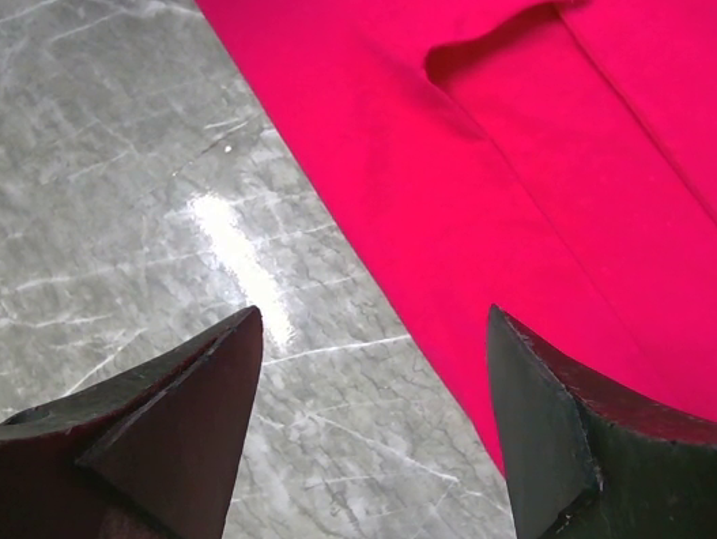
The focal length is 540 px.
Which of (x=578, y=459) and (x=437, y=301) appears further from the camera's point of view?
(x=437, y=301)

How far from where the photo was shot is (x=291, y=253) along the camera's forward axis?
33.4 centimetres

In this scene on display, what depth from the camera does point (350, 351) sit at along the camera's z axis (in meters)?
0.320

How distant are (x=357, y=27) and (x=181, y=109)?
0.422 feet

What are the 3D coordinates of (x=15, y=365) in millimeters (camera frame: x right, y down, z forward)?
(-227, 63, 367)

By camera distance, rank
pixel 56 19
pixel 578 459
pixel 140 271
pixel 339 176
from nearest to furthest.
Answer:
pixel 578 459
pixel 339 176
pixel 140 271
pixel 56 19

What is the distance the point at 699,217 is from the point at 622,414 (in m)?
0.260

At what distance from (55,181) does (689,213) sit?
40.2 centimetres

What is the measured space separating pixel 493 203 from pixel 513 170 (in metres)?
0.023

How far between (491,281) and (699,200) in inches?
4.84

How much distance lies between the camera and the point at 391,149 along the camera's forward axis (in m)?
0.321

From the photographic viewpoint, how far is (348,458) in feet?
1.030

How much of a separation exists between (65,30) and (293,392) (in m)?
0.304

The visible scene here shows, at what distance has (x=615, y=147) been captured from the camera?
0.966 ft

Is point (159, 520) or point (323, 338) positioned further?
point (323, 338)

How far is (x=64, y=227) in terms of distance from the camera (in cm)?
37.0

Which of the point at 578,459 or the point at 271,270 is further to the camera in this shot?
the point at 271,270

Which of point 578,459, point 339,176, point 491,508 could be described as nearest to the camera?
point 578,459

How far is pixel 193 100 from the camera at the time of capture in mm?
360

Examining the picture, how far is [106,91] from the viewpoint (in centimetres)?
37.4

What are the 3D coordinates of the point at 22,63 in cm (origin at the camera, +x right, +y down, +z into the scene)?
(-24.1, -14.8, 39.2)

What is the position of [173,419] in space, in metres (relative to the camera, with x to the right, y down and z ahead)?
(-0.031, 0.026, 0.093)

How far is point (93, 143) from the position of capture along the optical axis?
372 mm
